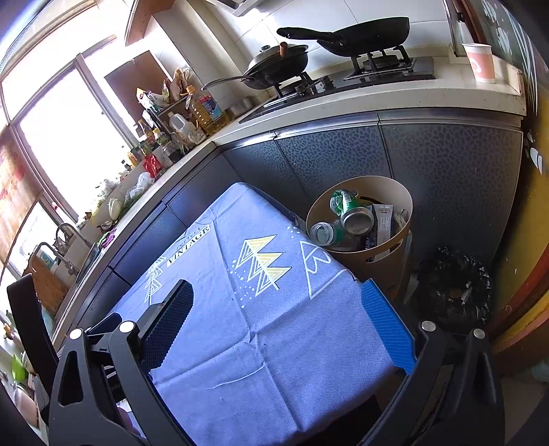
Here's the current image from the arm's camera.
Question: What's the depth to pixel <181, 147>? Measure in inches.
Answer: 44.3 in

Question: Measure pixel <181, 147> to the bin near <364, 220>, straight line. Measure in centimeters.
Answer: 115.8 cm

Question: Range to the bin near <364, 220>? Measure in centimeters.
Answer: 35.2 cm

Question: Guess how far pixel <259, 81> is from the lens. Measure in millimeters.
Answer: 667 mm

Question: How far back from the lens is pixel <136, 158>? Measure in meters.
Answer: 1.146 m

